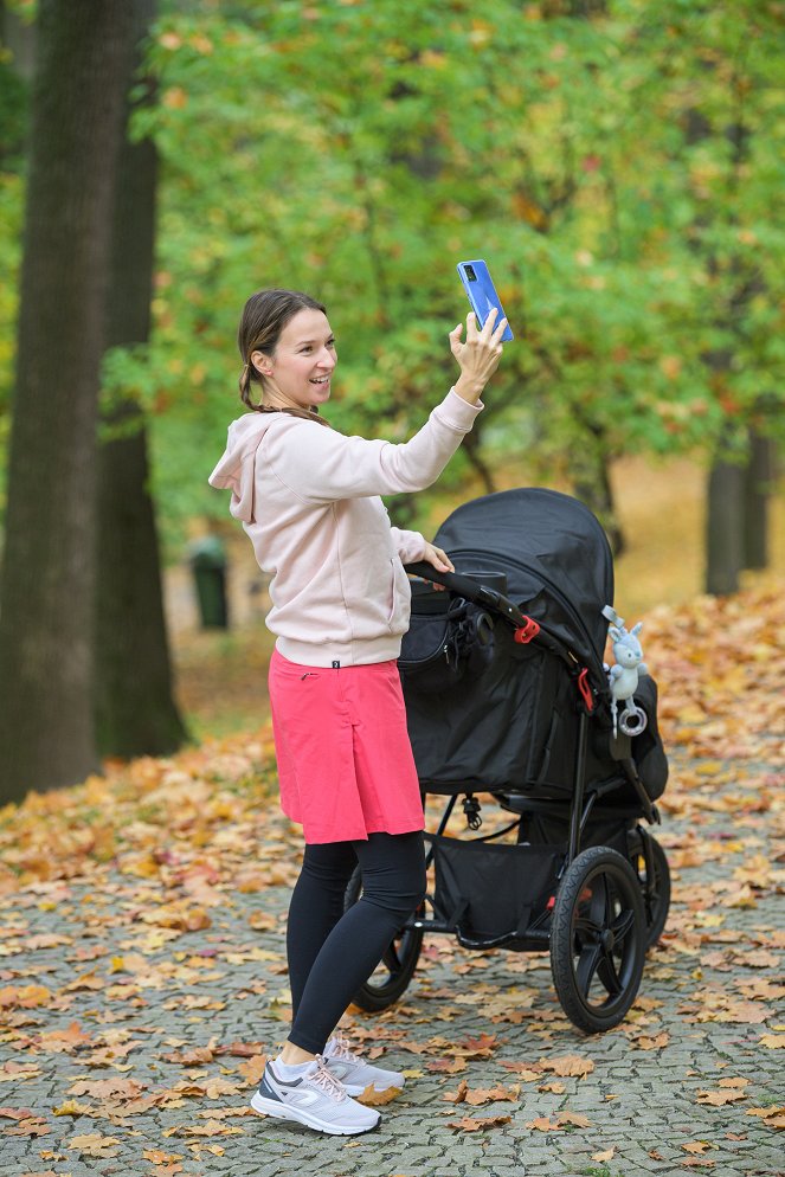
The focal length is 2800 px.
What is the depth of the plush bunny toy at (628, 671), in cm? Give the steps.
Opposite edges: (613, 608), (623, 735)
True span ≈ 37.8 cm
Apparent span = √((623 − 613)² + (735 − 608)²) = 127 px
Distance = focal length × true span ÷ apparent span = 2800 × 37.8 ÷ 127 = 833.4 cm
